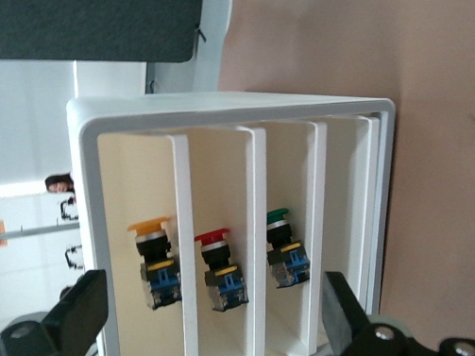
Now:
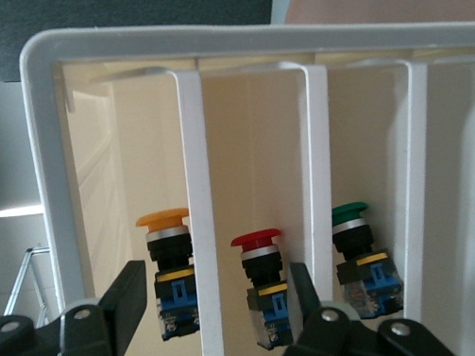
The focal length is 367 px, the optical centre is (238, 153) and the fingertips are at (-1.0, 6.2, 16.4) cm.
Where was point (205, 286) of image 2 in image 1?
[187, 271]
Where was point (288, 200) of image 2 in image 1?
[235, 208]
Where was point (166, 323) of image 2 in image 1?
[154, 298]
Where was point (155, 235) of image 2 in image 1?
[143, 238]
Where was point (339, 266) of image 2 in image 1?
[269, 253]
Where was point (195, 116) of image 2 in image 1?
[184, 163]
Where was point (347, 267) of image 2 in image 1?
[274, 253]
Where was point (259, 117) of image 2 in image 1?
[216, 151]
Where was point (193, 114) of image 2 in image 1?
[182, 162]
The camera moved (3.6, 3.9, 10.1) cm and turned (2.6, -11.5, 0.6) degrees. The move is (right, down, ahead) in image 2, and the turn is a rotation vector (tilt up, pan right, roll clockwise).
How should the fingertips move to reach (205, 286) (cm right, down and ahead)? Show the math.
In image 1: (187, 271)
Lens distortion: small
With the camera's turn undone = (187, 271) rotated by (-2.6, 11.5, -0.6) degrees = (262, 289)
Shift in x = 262 - 205 = 57 px
Pixels from centre = 262 - 238 = 24 px
Depth = (focal length × move right - pixels from centre × move ahead) / shift = (367 × 3.6 - 24 × 10.1) / 57 = (1321.2 - 242.4) / 57 = 1078.8 / 57 = 18.9 cm
Right of the camera = (x - centre x) × depth / focal length = (205 - 238) × 18.9 / 367 = -1.7 cm
Down from the camera = (y - centre y) × depth / focal length = (286 - 153) × 18.9 / 367 = 6.8 cm
Offset = (right, down, depth) - fingertips = (-1.7, 6.8, 18.9) - (-1.0, 6.2, 16.4) = (-0.7, 0.6, 2.5) cm
Between the fingers? no
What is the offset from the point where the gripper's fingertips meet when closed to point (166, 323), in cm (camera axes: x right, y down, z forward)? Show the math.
In image 1: (154, 298)
Lens distortion: small
With the camera's turn undone = (154, 298) rotated by (-2.6, 11.5, -0.6) degrees = (230, 314)
Shift in x = 230 - 166 = 64 px
Pixels from centre = 230 - 238 = -8 px
Depth = (focal length × move right - pixels from centre × move ahead) / shift = (367 × 3.6 - (-8) × 10.1) / 64 = (1321.2 - (-80.8)) / 64 = 1402 / 64 = 21.9 cm
Right of the camera = (x - centre x) × depth / focal length = (166 - 238) × 21.9 / 367 = -4.3 cm
Down from the camera = (y - centre y) × depth / focal length = (323 - 153) × 21.9 / 367 = 10.1 cm
Offset = (right, down, depth) - fingertips = (-4.3, 10.1, 21.9) - (-1.0, 6.2, 16.4) = (-3.3, 3.9, 5.5) cm
Between the fingers? no
